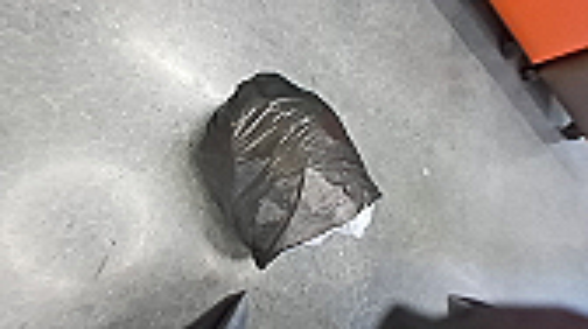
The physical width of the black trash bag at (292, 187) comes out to 26.3 cm.
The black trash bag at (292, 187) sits 50.6 cm from the camera.
